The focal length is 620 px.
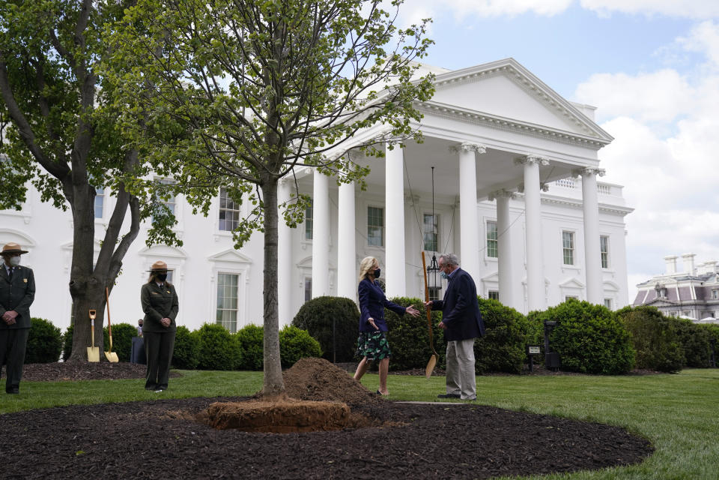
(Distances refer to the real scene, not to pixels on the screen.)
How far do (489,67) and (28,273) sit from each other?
18226 millimetres

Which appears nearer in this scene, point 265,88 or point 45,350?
point 265,88

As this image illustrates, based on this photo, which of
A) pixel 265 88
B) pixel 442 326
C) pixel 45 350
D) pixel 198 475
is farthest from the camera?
pixel 45 350

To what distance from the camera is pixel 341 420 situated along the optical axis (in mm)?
5504

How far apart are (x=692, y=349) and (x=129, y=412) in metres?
20.7

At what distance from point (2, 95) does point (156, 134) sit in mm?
5256

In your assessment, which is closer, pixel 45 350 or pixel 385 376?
pixel 385 376

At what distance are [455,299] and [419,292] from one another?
21.1 meters

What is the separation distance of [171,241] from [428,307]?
8.76 m

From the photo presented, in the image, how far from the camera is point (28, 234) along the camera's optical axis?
67.5ft

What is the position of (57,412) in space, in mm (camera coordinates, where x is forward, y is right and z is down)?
(6195, -3012, 1713)

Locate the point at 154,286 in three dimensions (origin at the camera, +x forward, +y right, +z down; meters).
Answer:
(8.25, -2.72, 0.62)

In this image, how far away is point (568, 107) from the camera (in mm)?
24125

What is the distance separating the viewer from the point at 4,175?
551 inches

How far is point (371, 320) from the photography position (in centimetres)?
781

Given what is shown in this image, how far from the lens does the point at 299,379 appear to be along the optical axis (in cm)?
706

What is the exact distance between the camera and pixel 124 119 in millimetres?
6742

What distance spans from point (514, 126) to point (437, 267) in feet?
20.8

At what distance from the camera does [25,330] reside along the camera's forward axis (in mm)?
8266

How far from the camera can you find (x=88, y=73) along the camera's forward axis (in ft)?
42.3

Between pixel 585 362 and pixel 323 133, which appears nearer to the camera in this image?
pixel 323 133

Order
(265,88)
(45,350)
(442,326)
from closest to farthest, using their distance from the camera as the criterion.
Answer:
(265,88) < (442,326) < (45,350)

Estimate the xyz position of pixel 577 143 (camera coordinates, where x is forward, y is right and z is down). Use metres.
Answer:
(24.52, 8.58, -3.80)
